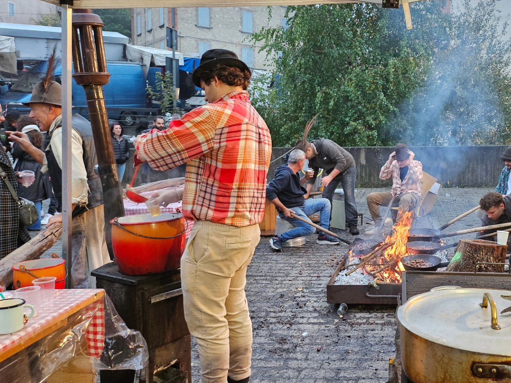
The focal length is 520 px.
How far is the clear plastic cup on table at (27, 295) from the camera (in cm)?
282.4
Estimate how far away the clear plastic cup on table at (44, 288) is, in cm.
299.0
